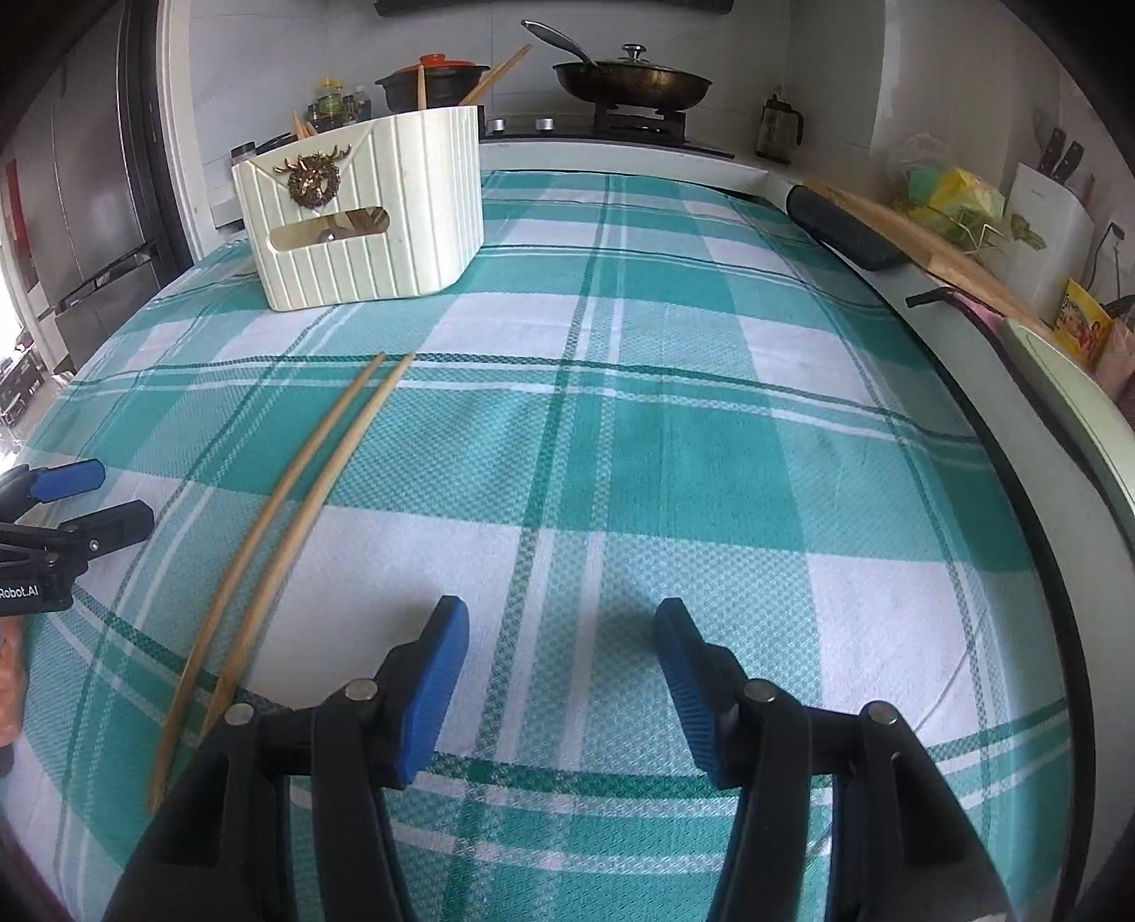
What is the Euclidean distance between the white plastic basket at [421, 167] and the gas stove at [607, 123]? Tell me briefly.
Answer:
27.8in or so.
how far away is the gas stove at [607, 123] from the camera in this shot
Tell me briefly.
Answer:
24.5in, roughly.
